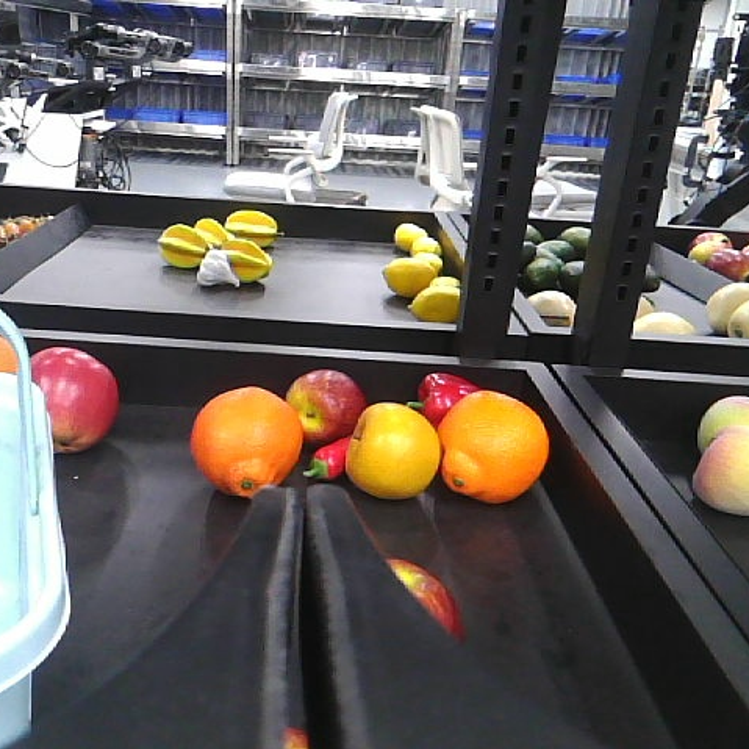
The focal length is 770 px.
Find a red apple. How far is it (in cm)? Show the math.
Pixel: (78, 387)
Opposite edges: (65, 348), (94, 445)
Span in pixels = √((94 − 65)² + (445 − 348)²) = 101 px
Physical span ≈ 9.3 cm
Distance = focal length × physical span ÷ span in pixels = 770 × 9.3 ÷ 101 = 70.9 cm
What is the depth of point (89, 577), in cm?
56.3
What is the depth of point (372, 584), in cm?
8.8
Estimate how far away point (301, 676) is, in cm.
11.1
